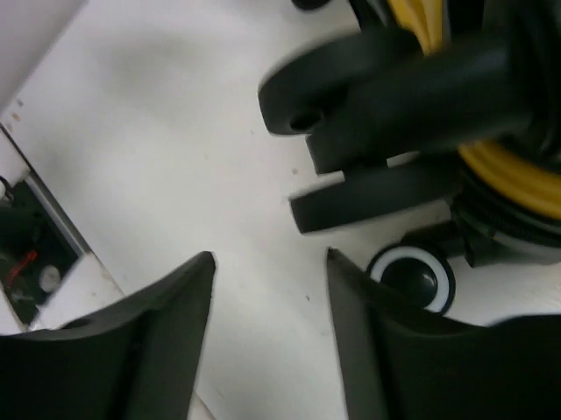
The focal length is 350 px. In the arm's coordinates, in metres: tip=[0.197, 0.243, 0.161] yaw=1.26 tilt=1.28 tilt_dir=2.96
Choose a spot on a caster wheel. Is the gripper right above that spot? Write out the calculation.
Caster wheel: pixel (414, 270)
Spot straight below the gripper: (347, 298)
Error right in the picture ≈ 0.054 m
Error up in the picture ≈ 0.009 m
Picture right, in the arm's axes = (cos(yaw), sin(yaw)) = (cos(1.26), sin(1.26)) = (0.306, 0.952)
Picture up, in the arm's axes = (-sin(yaw), cos(yaw)) = (-0.952, 0.306)
Move = error right × picture right + error up × picture up = 0.054 × (0.306, 0.952) + 0.009 × (-0.952, 0.306) = (0.008, 0.054) m
Goal = tip + move = (0.197, 0.243) + (0.008, 0.054) = (0.205, 0.297) m
Length of the move = √(0.008² + 0.054²) = 0.055 m
Lined up (within 0.02 m)? 0.055 ≥ 0.02, so no
